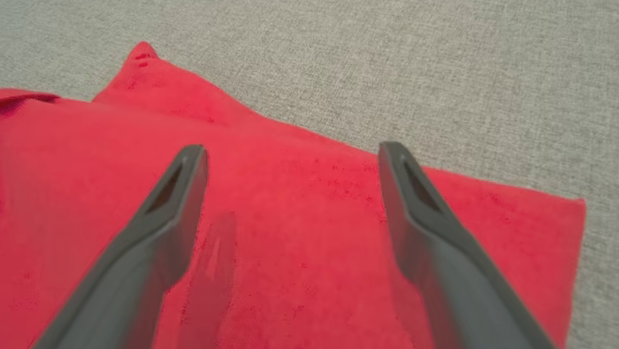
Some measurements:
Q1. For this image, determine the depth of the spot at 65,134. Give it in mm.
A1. Roughly 148 millimeters.

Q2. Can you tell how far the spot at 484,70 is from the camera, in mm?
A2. Approximately 191 millimeters.

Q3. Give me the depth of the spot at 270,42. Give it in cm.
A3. The depth is 21.8 centimeters.

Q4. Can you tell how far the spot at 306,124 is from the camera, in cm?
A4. Approximately 18.6 centimeters.

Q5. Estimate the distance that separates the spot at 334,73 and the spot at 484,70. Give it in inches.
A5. Looks like 2.6 inches.

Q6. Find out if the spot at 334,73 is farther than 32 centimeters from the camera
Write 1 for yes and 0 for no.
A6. 0

